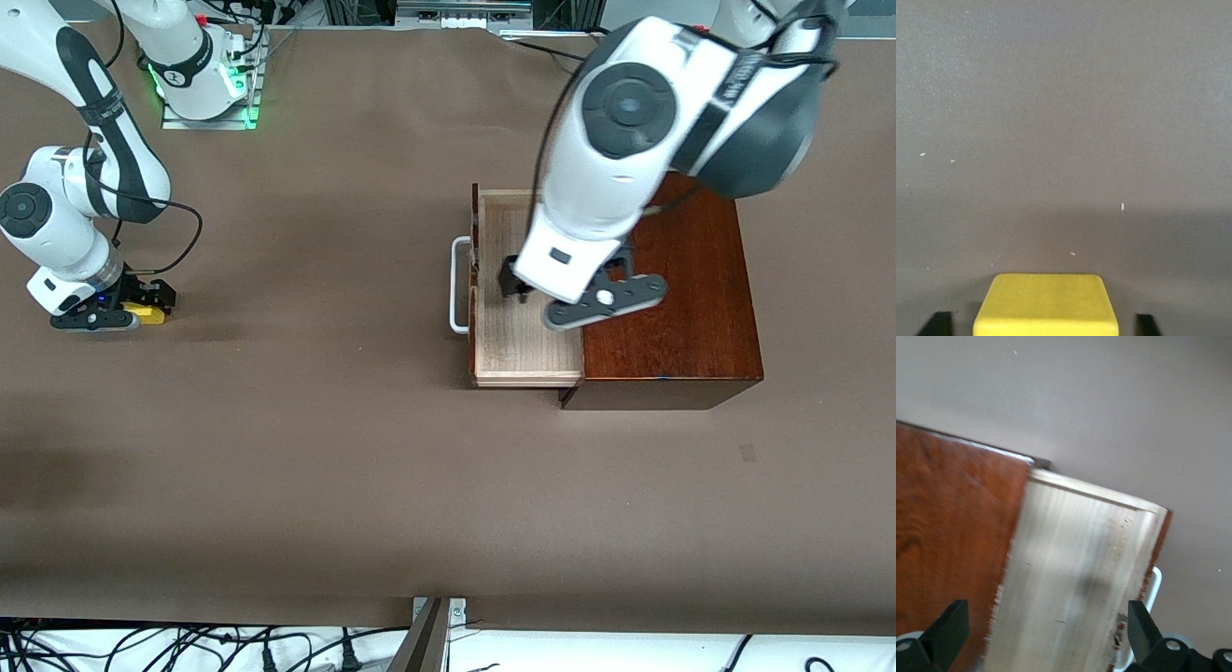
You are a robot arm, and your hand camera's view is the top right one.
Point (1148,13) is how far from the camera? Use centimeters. 16.2cm.
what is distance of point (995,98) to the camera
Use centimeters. 16.2cm.
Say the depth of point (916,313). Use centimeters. 16.6cm.
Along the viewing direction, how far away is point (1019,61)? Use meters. 0.161m.
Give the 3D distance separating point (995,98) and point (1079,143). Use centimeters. 4.0cm.
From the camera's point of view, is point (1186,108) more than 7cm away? Yes.
